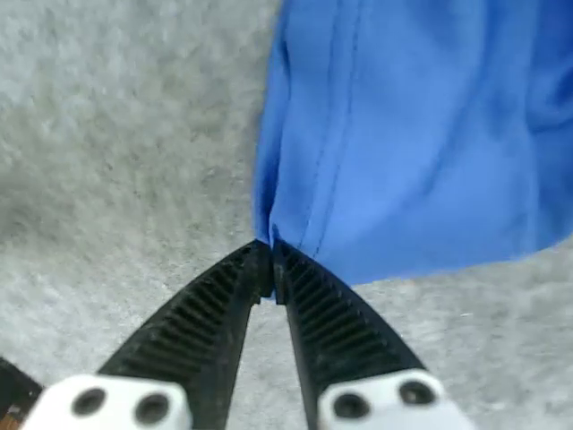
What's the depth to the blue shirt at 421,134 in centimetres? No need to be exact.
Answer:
approximately 14 cm
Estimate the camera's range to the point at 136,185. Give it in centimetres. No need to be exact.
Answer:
approximately 16 cm
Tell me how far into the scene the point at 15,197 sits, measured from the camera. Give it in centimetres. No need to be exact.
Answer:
approximately 17 cm
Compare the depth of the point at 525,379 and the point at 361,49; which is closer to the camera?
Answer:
the point at 361,49
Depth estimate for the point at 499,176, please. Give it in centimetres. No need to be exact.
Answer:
approximately 14 cm
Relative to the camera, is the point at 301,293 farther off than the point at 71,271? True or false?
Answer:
false
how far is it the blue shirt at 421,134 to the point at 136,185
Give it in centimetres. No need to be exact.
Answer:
approximately 11 cm
